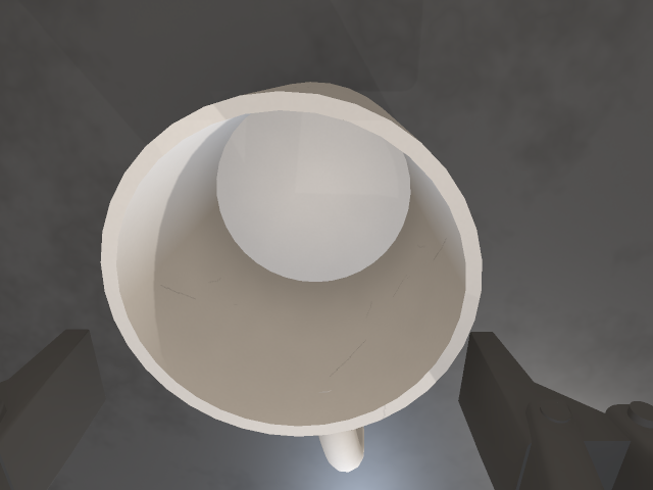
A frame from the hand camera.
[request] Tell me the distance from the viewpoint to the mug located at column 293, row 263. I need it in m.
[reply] about 0.161m
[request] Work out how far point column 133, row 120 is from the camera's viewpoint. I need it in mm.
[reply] about 148mm
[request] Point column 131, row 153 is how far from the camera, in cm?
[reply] about 15.2cm
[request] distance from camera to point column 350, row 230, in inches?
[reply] about 6.1in
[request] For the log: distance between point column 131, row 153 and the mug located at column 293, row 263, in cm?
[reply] about 6.9cm
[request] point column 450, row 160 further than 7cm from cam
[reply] yep
